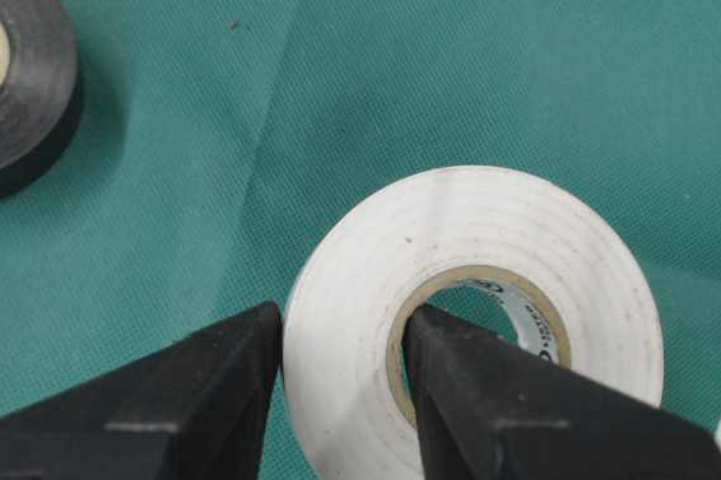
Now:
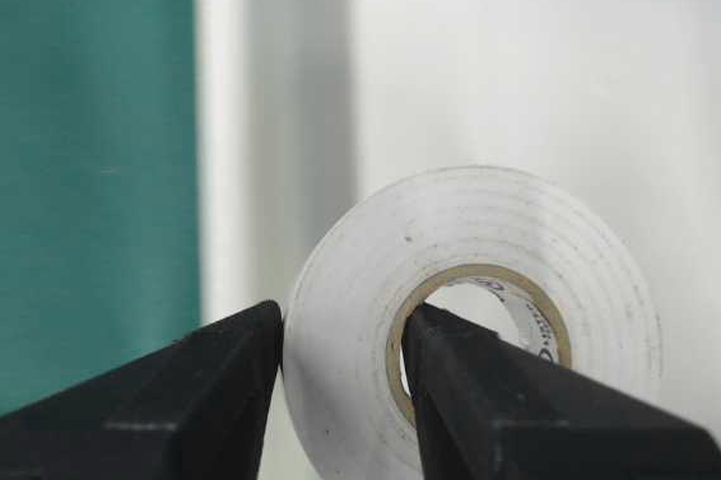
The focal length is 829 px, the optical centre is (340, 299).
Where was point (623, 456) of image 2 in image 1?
on the gripper
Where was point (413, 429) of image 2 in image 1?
moved
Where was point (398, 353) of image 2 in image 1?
moved
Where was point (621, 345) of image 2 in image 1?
moved
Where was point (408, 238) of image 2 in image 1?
moved
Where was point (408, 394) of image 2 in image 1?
moved
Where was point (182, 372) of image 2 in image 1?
on the gripper
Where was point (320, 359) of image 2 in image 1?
moved
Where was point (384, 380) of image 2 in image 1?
moved
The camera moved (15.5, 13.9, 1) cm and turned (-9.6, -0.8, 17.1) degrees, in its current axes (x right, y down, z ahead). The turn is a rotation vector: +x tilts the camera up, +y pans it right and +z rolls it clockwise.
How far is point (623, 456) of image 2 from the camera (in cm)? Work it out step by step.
In image 1: it moves with the camera, so can't triangulate
Depth: about 8.2 cm
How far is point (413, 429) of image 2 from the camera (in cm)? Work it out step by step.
In image 1: it moved, so can't triangulate
Depth: about 14.9 cm
